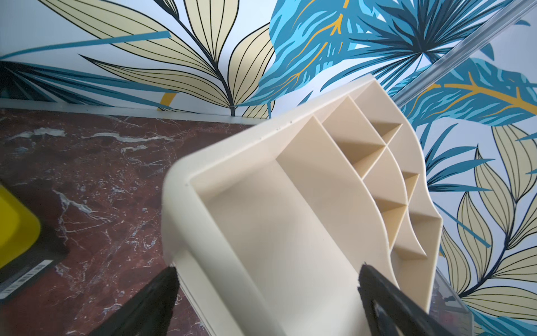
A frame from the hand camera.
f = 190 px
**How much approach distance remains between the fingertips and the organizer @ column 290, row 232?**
Approx. 3.6 centimetres

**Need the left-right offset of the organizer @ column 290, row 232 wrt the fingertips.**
Right 1.6 centimetres

